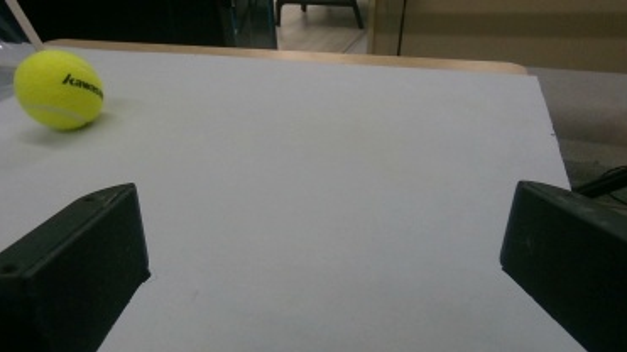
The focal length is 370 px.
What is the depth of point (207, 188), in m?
0.25
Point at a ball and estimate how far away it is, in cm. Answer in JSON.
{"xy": [58, 88], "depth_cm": 29.7}
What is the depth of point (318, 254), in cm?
19.4
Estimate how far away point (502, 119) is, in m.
0.29
